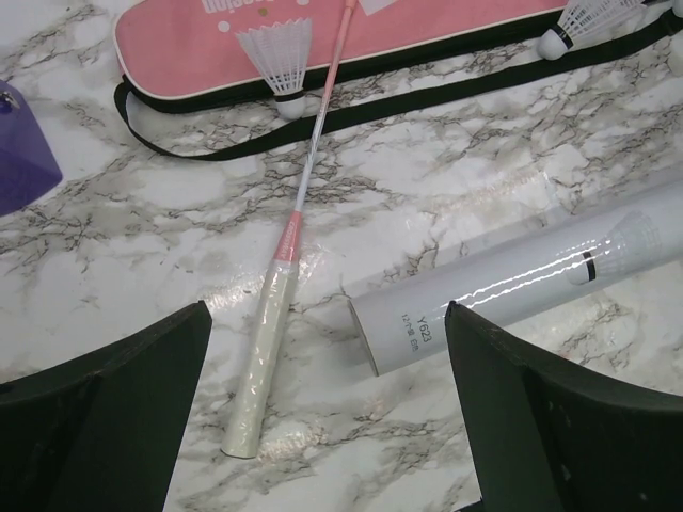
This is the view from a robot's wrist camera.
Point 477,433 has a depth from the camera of 11.5 cm.
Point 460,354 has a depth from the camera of 13.0 cm.
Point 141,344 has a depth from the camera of 10.3 cm.
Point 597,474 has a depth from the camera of 6.2 cm.
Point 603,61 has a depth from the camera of 40.4 cm.
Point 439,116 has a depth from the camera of 39.2 cm.
